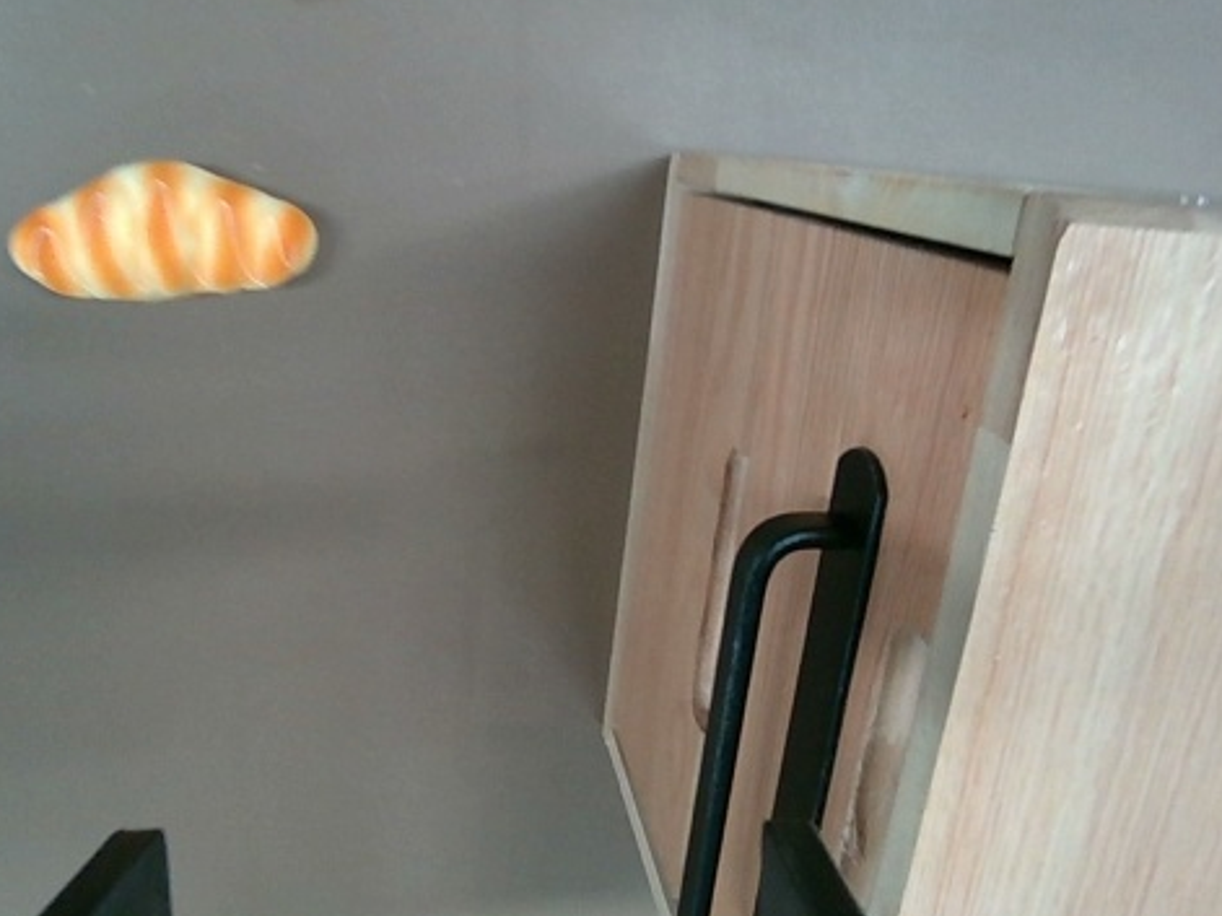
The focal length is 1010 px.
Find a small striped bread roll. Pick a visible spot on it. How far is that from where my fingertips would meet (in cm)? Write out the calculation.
Where the fingertips would meet: at (460, 794), depth: about 16.3 cm
Small striped bread roll: at (164, 229), depth: about 45.2 cm
Forward = object depth - fingertip depth = 45.2 - 16.3 = 28.9 cm
Right of the fingertips: about -15.5 cm
Down from the fingertips: about -16.2 cm
Total distance = sqrt(forward^2 + right^2 + down^2) = sqrt(28.9^2 + (-15.5)^2 + (-16.2)^2) = 36.6 cm
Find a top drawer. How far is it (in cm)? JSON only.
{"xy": [774, 442], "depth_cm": 35.7}
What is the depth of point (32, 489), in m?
0.517
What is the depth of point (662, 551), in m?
0.498
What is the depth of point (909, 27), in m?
0.500
